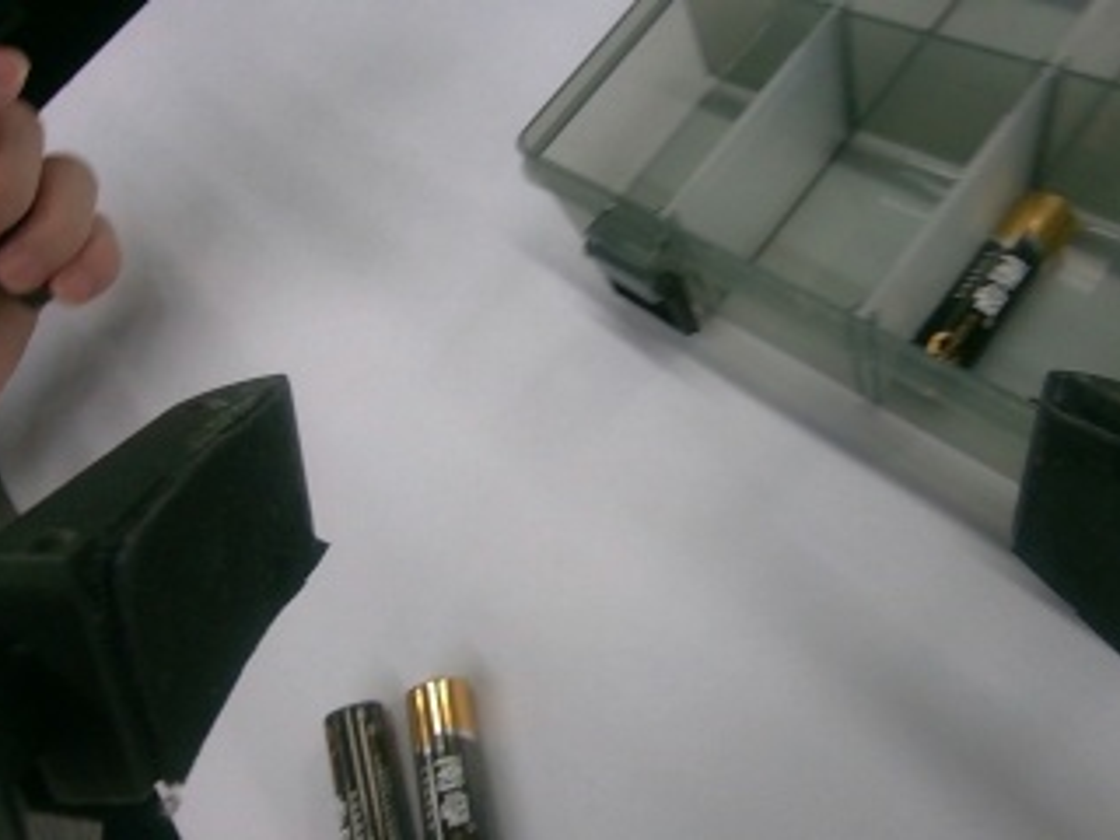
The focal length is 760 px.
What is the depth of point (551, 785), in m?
0.167
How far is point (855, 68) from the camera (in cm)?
18.0
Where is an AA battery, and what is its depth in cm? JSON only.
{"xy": [995, 281], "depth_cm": 16.3}
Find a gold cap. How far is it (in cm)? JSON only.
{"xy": [442, 715], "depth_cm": 17.1}
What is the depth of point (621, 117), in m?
0.203
